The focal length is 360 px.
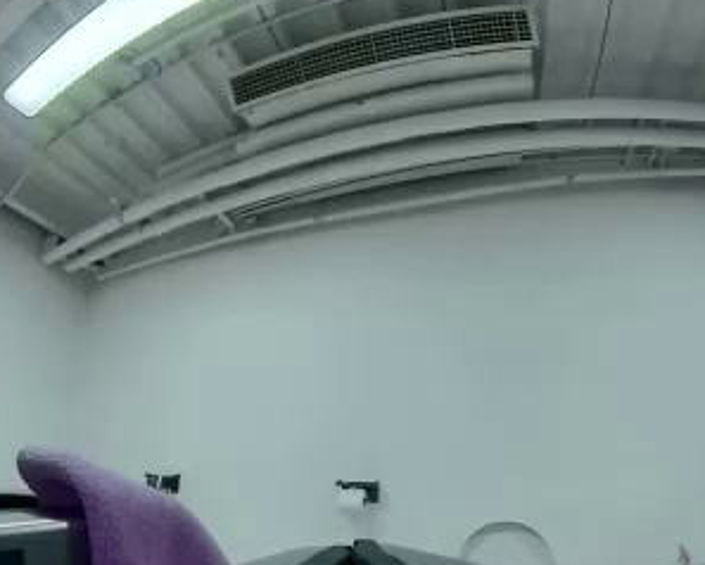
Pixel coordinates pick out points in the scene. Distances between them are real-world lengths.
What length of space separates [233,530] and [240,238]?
65.78 inches

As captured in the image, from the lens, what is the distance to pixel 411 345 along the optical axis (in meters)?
1.579

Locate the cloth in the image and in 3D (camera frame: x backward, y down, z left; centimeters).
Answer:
[117,525], at (-9.4, 8.1, 8.5)

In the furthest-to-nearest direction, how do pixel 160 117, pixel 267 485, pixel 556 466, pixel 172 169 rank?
pixel 172 169, pixel 160 117, pixel 267 485, pixel 556 466

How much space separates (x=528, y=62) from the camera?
4.379 feet

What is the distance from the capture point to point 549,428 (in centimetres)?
124.0

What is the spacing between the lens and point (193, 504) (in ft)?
4.997

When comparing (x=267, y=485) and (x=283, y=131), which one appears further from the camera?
(x=283, y=131)

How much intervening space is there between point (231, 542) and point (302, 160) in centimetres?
184.1

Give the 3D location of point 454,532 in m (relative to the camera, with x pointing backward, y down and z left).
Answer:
(-1.152, 0.967, -0.412)

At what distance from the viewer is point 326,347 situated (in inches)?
66.98

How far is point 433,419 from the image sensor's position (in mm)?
1398

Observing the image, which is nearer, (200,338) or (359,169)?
(359,169)

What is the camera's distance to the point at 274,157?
165.9 centimetres

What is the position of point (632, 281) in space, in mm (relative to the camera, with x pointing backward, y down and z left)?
(-1411, -64, -1265)

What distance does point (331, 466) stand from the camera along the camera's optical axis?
4.676 ft

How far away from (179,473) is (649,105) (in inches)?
111.86

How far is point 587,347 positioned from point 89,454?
9.693 ft
